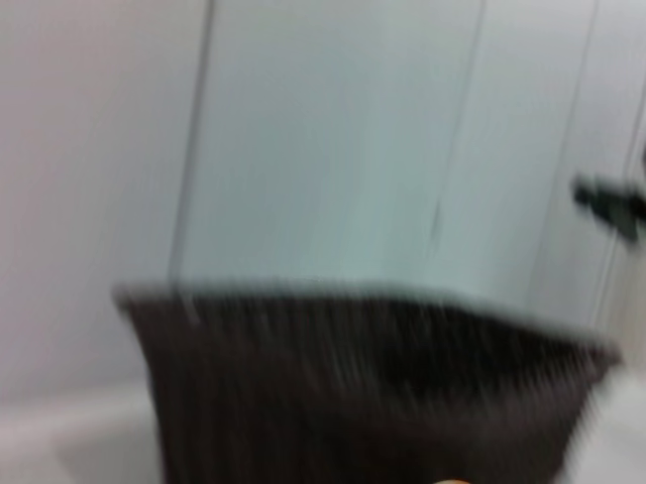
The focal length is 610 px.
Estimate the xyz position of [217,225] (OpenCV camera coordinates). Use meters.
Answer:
(-0.077, -0.015, 0.480)

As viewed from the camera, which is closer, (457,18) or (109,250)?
(109,250)

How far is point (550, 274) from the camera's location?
0.873 metres

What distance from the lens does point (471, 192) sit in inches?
28.00

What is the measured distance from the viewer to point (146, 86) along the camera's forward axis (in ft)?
1.359

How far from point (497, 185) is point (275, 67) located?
14.62 inches

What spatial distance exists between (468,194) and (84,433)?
482 mm

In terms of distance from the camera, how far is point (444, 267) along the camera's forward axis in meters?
0.701

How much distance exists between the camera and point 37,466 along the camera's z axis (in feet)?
1.155

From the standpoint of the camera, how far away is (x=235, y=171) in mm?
479

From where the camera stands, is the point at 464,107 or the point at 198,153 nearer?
the point at 198,153

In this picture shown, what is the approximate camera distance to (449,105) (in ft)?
2.092

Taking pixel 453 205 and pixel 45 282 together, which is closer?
pixel 45 282

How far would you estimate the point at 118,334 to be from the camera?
446mm

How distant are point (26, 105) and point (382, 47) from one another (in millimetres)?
298

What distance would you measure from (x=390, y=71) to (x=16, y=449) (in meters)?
0.421

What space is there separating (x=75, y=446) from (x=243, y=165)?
231mm

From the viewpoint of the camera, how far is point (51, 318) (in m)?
0.409

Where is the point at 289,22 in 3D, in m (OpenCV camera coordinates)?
(-0.020, -0.168, 0.466)

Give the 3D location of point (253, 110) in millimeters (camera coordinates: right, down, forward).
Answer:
(-48, -104, 476)

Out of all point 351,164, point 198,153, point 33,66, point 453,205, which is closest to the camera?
point 33,66

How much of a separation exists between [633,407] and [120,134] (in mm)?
643

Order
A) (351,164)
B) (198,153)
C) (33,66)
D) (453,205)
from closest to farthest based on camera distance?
(33,66)
(198,153)
(351,164)
(453,205)
